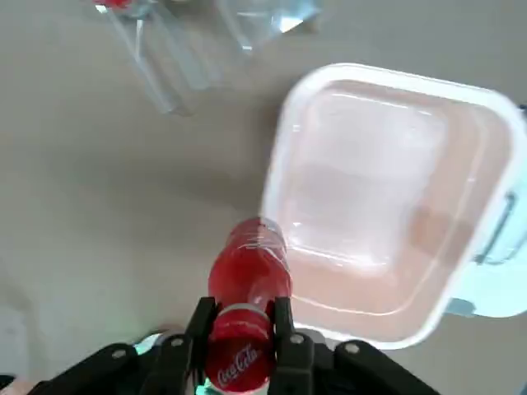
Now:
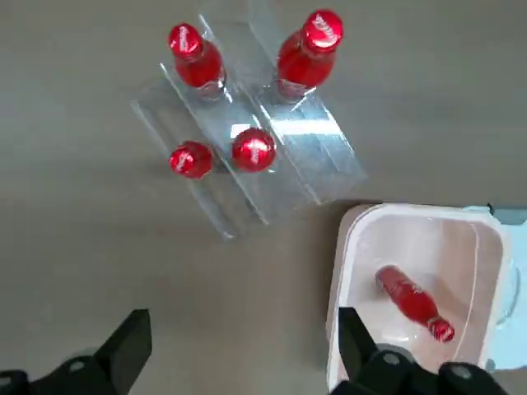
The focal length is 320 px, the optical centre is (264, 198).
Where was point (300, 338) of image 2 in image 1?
hidden
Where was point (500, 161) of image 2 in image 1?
out of view
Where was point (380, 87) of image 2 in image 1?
out of view
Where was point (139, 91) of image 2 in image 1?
out of view
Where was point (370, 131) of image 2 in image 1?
out of view
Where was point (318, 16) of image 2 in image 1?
out of view
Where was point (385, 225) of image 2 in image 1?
[367, 119]
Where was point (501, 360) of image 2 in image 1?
[483, 305]
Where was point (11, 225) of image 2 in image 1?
out of view
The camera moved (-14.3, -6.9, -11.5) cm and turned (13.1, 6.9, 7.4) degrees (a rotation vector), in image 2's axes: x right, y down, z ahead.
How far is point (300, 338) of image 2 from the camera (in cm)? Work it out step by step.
Same point in image 1: hidden, so can't triangulate
Depth ≈ 62.2 cm
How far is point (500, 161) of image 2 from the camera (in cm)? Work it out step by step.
Same point in image 1: out of view, so can't triangulate
Depth ≈ 57.2 cm
